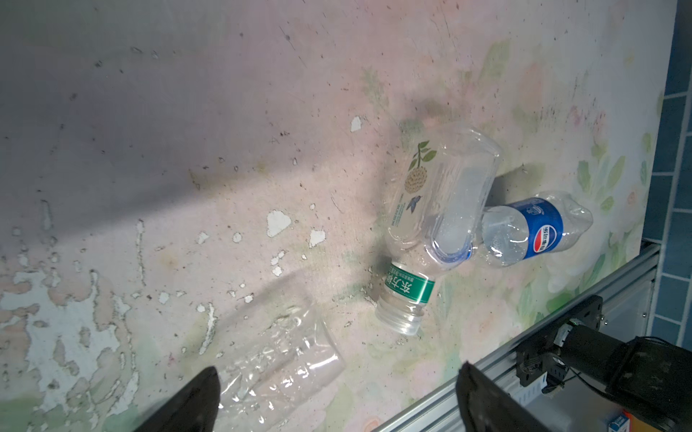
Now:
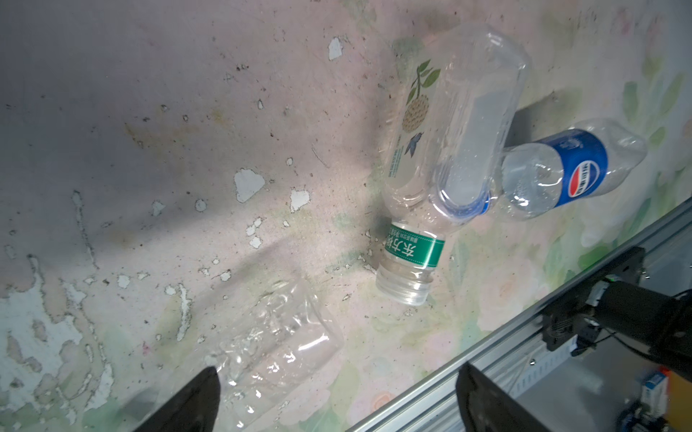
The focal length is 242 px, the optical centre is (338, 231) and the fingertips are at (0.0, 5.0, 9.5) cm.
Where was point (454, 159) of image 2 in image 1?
[445, 219]
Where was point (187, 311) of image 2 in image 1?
[212, 328]
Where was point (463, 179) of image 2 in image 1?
[451, 235]
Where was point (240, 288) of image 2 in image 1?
[259, 310]
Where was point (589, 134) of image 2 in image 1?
[549, 204]
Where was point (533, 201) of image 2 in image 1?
[506, 253]
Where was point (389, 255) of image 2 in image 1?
[388, 290]
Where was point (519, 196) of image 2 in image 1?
[495, 248]
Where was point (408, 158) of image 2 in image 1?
[409, 214]
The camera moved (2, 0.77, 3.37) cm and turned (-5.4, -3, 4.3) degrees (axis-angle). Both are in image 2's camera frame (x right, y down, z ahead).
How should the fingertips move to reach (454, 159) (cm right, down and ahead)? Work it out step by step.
In image 1: (445, 219)
Lens distortion: small, but non-square pixels can throw off triangulation
Depth: about 14.7 cm
Right of the camera: about 7.1 cm
Down from the camera: about -4.1 cm
Offset = (right, down, depth) - fingertips = (7.1, -4.1, 14.7) - (0.0, 5.0, 9.5) = (7.1, -9.1, 5.2) cm
Between the fingers? no
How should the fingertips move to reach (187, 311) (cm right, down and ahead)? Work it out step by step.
In image 1: (212, 328)
Lens distortion: small
Without the rotation = (212, 328) rotated by (5.4, 3, -4.3) degrees = (238, 309)
Parallax in x = 238 - 187 = 51 px
Pixels from centre = 238 - 338 = -100 px
Depth = (focal length * move right - pixels from centre * move ahead) / parallax = (242 * 2 - (-100) * 3.37) / 51 = (484 - (-337)) / 51 = 821 / 51 = 16.1 cm
Right of the camera: about -10.0 cm
Down from the camera: about 5.0 cm
Offset = (right, down, depth) - fingertips = (-10.0, 5.0, 16.1) - (0.0, 5.0, 9.5) = (-10.0, 0.0, 6.6) cm
Between the fingers? no
